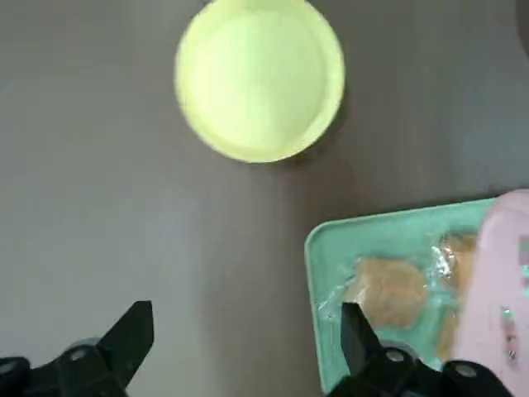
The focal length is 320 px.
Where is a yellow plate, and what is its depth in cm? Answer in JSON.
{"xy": [259, 69], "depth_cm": 36.8}
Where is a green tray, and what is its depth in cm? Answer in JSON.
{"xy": [405, 235], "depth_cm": 40.8}
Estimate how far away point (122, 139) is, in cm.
38.4
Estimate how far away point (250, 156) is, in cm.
37.6
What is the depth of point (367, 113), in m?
0.381
